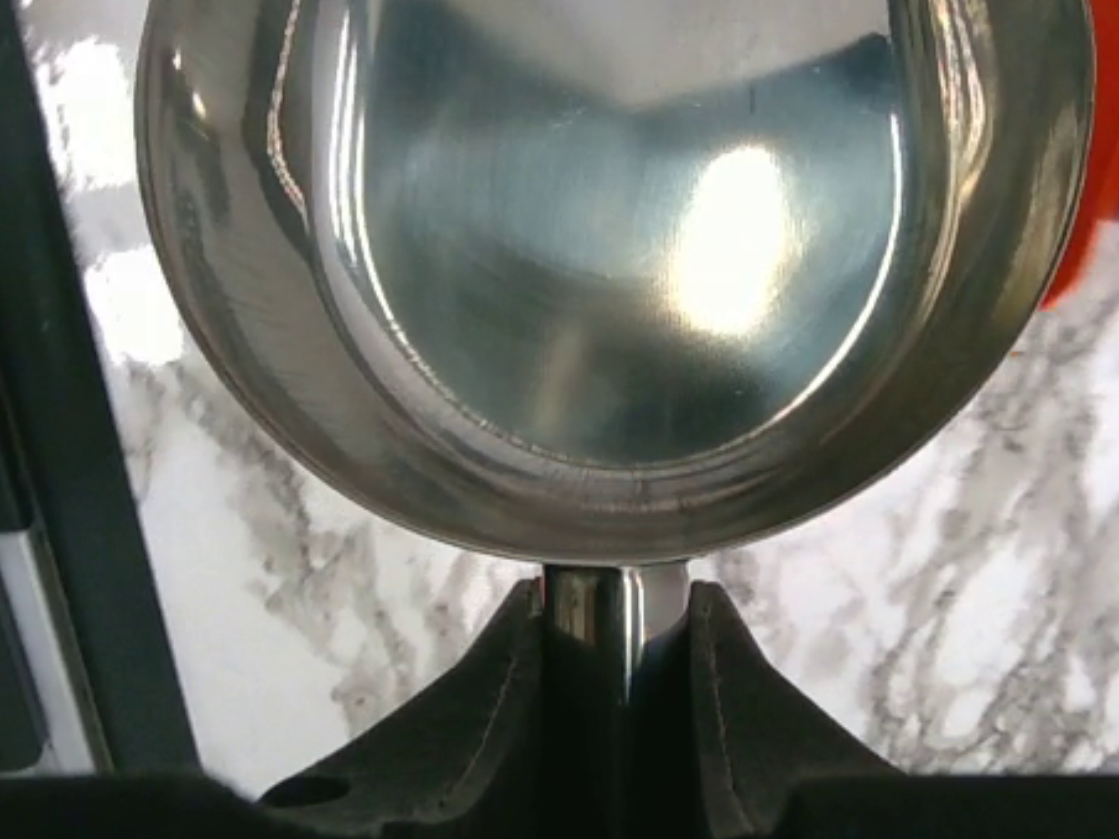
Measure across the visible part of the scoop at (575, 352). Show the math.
Physical size ≈ 9.4 cm
Edges: (206, 352), (1006, 352)
Apparent size = 1006 - 206 = 800 px
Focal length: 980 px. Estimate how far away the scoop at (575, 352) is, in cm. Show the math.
Distance = focal length × physical size / apparent size = 980 × 9.4 / 800 = 11.5 cm
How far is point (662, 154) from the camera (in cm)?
11.8
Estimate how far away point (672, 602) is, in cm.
11.3
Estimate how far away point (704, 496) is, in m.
0.115
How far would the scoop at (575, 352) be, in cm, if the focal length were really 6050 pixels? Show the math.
Distance = focal length × physical size / apparent size = 6050 × 9.4 / 800 = 71.1 cm
